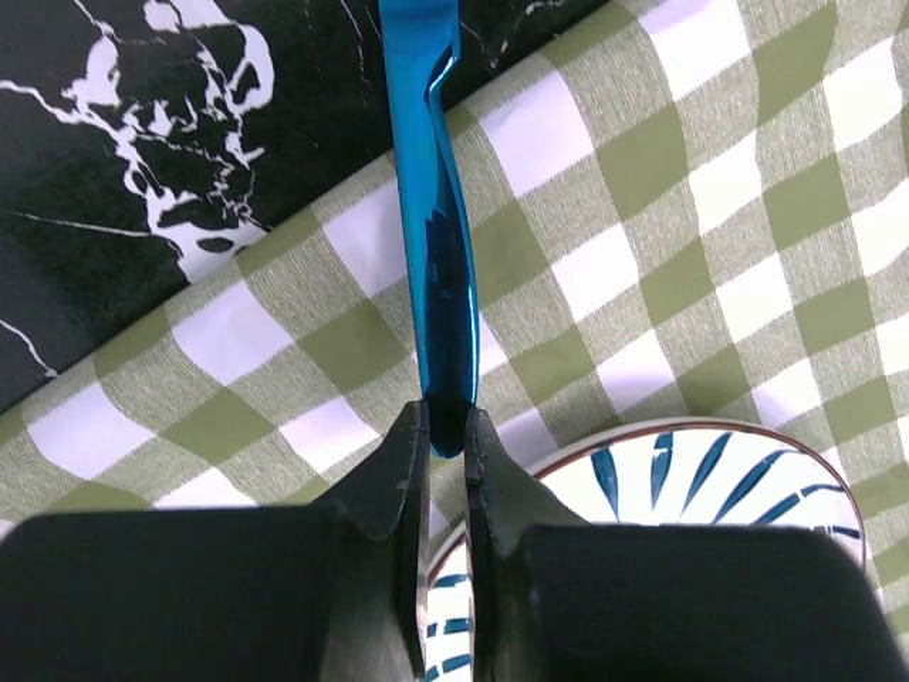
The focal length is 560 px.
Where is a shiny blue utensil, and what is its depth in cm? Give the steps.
Pixel: (421, 29)
Edges: (403, 229), (467, 224)
Apparent size = sqrt((467 - 403)**2 + (229 - 224)**2) = 64 px
Actual size ~ 1.6 cm
Depth = focal length * actual size / apparent size = 560 * 1.6 / 64 = 14.0 cm
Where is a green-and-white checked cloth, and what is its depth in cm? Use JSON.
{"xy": [686, 178], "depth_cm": 16.9}
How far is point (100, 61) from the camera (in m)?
0.143
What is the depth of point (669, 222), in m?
0.175
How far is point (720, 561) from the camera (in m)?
0.032
